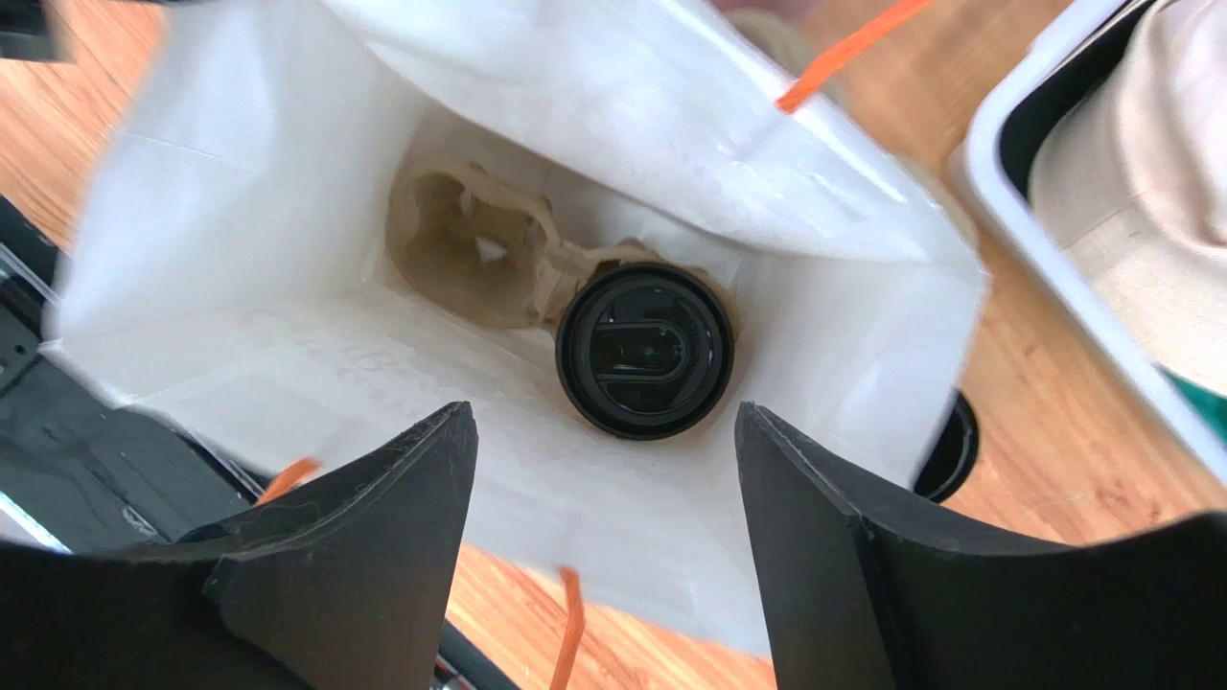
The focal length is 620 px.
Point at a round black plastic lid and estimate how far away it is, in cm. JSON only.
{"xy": [643, 351], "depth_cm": 30.0}
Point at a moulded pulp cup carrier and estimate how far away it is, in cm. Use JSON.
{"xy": [474, 244], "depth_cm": 39.9}
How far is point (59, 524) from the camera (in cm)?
43.6
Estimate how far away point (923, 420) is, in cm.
18.1
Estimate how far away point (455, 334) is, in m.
0.361
